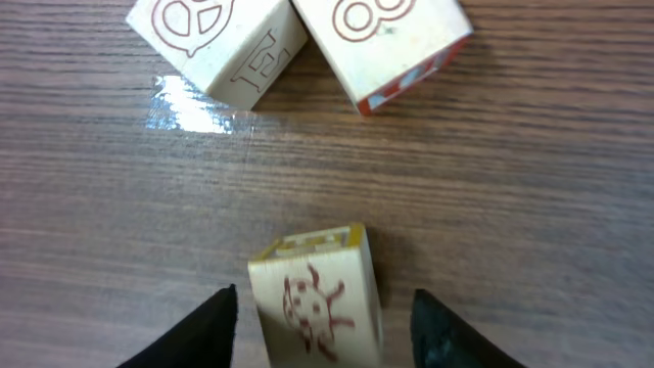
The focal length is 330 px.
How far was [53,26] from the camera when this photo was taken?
11.9cm

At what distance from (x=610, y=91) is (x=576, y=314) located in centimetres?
6.7

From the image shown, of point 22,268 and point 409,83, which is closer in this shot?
point 409,83

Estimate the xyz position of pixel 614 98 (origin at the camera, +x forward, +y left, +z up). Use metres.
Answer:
(0.094, -0.084, 0.024)

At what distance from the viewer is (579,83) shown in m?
0.095

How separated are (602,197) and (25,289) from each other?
8.17 inches

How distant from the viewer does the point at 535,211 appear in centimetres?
10.0

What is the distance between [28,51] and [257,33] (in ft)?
0.340

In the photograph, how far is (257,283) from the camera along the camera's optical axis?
8.3 cm

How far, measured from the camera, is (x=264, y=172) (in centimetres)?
11.2

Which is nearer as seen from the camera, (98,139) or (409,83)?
(409,83)

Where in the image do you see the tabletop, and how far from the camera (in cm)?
(531,204), 10.0 cm

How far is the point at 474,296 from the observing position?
0.344 ft

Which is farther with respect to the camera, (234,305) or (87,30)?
(87,30)

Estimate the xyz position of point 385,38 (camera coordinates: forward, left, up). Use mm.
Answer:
(73, -14, 32)

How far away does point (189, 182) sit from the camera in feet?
0.381

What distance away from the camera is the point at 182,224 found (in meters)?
0.118

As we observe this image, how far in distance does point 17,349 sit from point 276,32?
16.1cm
